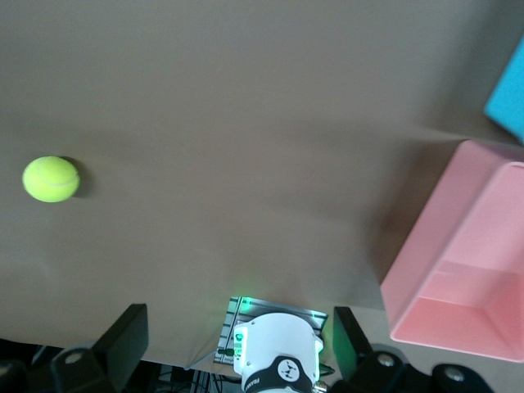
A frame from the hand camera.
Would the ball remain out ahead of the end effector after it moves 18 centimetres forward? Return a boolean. true
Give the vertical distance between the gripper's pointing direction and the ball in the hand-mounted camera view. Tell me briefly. Estimate: 5 centimetres up.
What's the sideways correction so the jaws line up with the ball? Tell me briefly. Should be 28 centimetres left.
